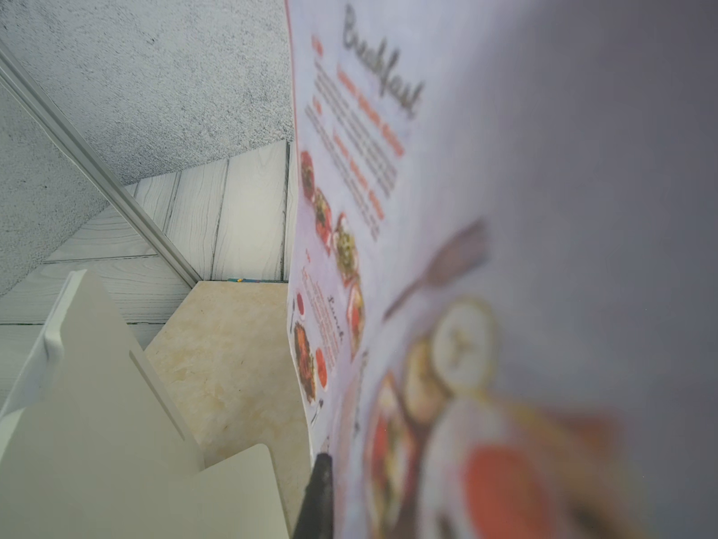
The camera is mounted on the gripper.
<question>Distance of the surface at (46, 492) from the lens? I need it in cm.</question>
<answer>12.5 cm</answer>
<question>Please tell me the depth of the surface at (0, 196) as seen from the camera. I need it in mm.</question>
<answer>458 mm</answer>
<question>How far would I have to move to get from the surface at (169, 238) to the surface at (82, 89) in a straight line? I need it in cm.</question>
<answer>28.6 cm</answer>
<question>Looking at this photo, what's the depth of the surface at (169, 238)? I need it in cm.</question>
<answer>66.9 cm</answer>
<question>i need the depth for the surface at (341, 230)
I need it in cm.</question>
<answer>9.3 cm</answer>
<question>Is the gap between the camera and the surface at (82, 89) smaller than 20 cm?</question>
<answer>no</answer>
